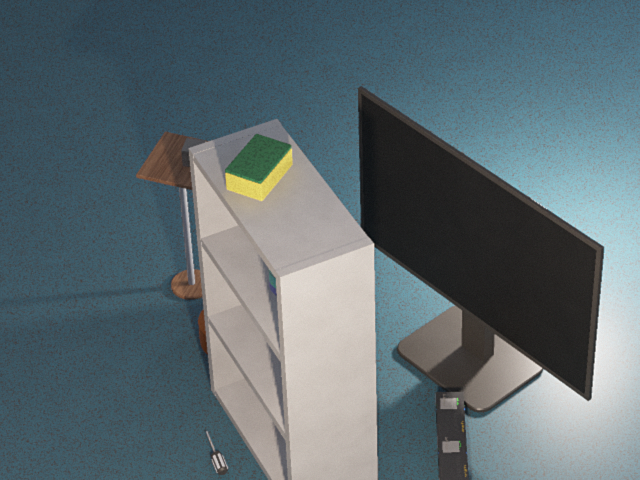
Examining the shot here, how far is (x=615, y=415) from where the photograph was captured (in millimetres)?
3496

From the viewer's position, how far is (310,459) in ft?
10.725

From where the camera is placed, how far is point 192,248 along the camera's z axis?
3835 mm

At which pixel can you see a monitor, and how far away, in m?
(478, 264), 3.430 m

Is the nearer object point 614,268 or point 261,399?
point 261,399

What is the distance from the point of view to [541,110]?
4.103 m

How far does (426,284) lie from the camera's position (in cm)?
358.8

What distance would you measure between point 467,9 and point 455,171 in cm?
107.9

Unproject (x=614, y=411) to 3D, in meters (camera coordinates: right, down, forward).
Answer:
(0.497, 0.290, 3.503)

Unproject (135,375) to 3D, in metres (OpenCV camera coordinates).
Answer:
(-0.320, 0.235, 3.598)

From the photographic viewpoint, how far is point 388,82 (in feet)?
13.726

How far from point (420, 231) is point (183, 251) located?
52.5cm

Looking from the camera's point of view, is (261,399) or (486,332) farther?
(486,332)

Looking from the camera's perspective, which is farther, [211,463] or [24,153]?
[24,153]

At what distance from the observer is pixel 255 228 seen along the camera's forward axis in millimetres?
3062

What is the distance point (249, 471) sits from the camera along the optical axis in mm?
3428

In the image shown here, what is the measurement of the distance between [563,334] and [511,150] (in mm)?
754

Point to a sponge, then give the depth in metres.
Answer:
(258, 167), 3.102 metres

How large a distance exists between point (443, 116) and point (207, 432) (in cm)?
94.4
